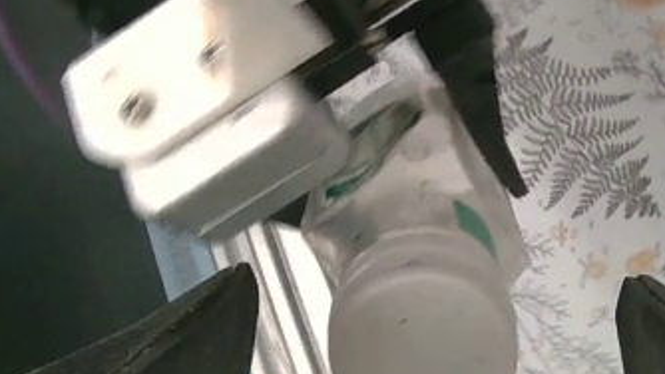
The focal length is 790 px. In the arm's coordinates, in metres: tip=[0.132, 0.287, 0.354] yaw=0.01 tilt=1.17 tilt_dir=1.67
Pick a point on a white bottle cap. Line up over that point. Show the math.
White bottle cap: pixel (423, 331)
Going straight down, the gripper lands at: (440, 291)
Offset right in the picture: about -0.004 m
Offset up in the picture: about -0.007 m
Picture right, in the arm's axes = (cos(yaw), sin(yaw)) = (cos(0.01), sin(0.01)) = (1.000, 0.010)
Picture up, in the arm's axes = (-sin(yaw), cos(yaw)) = (-0.010, 1.000)
Move = offset right * picture right + offset up * picture up = -0.004 * (1.000, 0.010) + (-0.007) * (-0.010, 1.000) = (-0.004, -0.007) m
Goal = tip + move = (0.132, 0.287) + (-0.004, -0.007) = (0.128, 0.280) m
Length of the move = sqrt((-0.004)^2 + (-0.007)^2) = 0.008 m
Lined up to begin with (within 0.02 m)? 0.008 < 0.02, so yes
